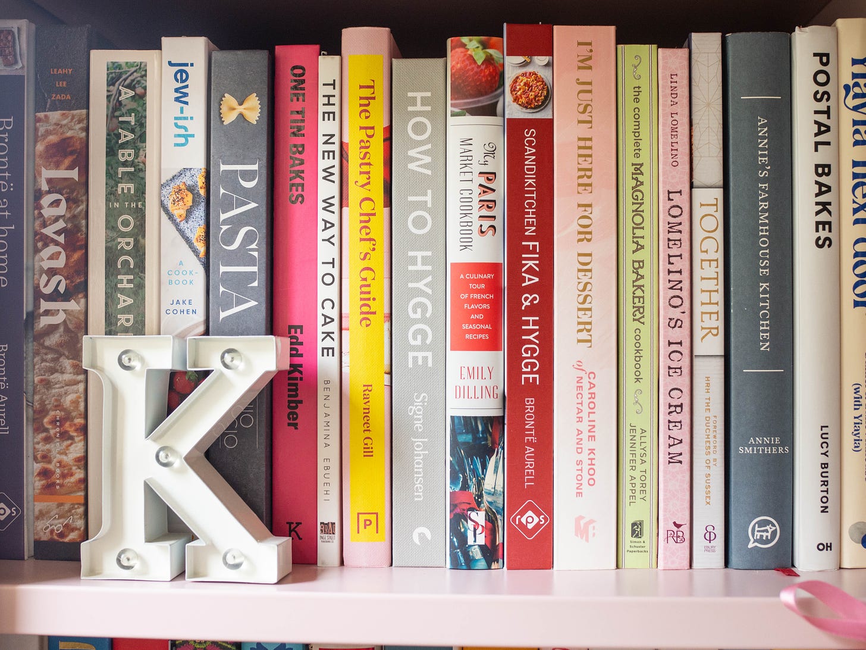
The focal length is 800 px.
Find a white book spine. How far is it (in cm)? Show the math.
Location: (816, 303)
Edges: (816, 30), (816, 568)
Size in the image = 568 − 30 = 538 px
Real size ≈ 23.8 cm
Distance = focal length × real size ÷ size in the image = 800 × 23.8 ÷ 538 = 35.4 cm
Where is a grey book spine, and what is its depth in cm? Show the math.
Location: (758, 302)
Edges: (758, 33), (758, 566)
Size in the image = 566 − 33 = 533 px
Real size ≈ 23.7 cm
Distance = focal length × real size ÷ size in the image = 800 × 23.7 ÷ 533 = 35.6 cm
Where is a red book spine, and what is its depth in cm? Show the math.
Location: (531, 293)
Edges: (526, 24), (531, 566)
Size in the image = √((531 − 526)² + (566 − 24)²) = 542 px
Real size ≈ 24.3 cm
Distance = focal length × real size ÷ size in the image = 800 × 24.3 ÷ 542 = 35.9 cm
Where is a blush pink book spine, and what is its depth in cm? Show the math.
Location: (584, 298)
Edges: (584, 30), (584, 566)
Size in the image = 566 − 30 = 536 px
Real size ≈ 24.1 cm
Distance = focal length × real size ÷ size in the image = 800 × 24.1 ÷ 536 = 36.0 cm
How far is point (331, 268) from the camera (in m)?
0.36
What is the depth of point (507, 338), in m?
0.36
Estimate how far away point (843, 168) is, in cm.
35.6
